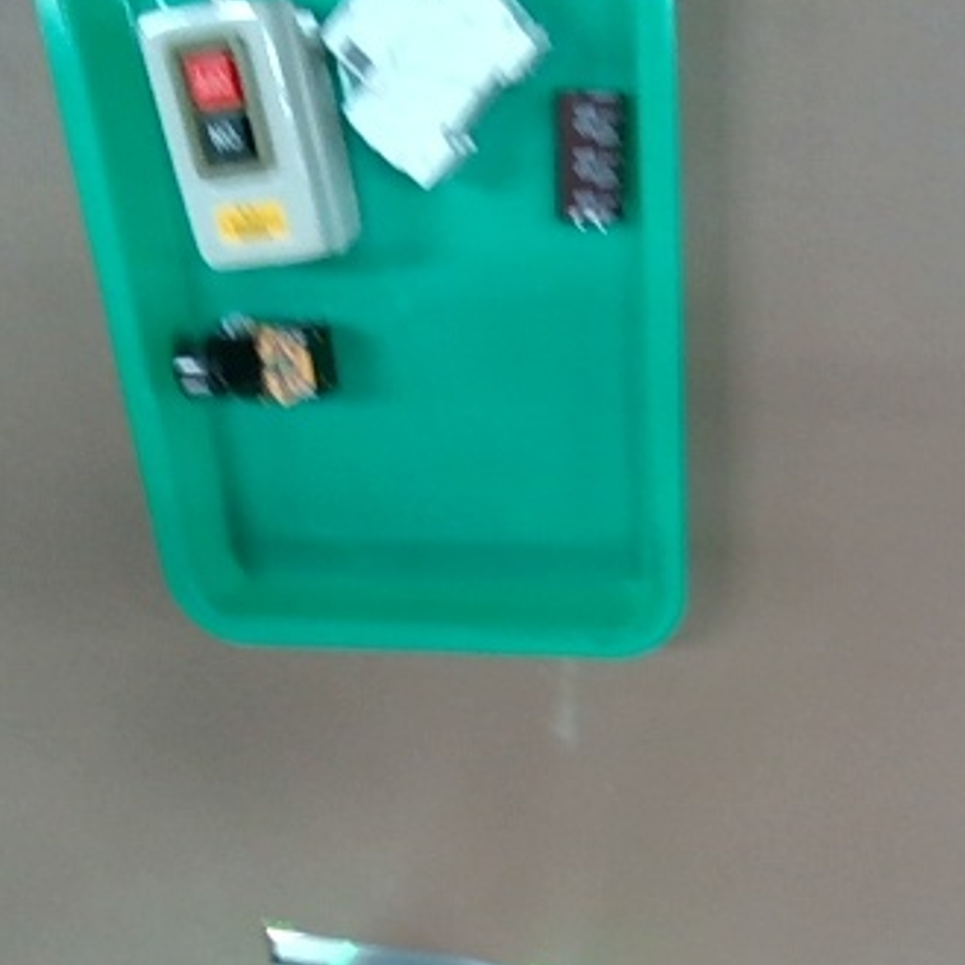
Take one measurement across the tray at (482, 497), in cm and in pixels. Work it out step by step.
Physical size: about 26.1 cm
Opposite edges: (101, 283), (679, 283)
Size in pixels = 679 - 101 = 578 px
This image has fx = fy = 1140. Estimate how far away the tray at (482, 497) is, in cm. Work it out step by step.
Distance from the camera = focal length * physical size / size in pixels = 1140 * 26.1 / 578 = 51.5 cm
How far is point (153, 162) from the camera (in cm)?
50.7
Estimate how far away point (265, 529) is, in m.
0.59
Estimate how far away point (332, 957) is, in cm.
71.2
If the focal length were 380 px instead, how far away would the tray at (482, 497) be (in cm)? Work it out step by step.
Distance from the camera = focal length * physical size / size in pixels = 380 * 26.1 / 578 = 17.2 cm
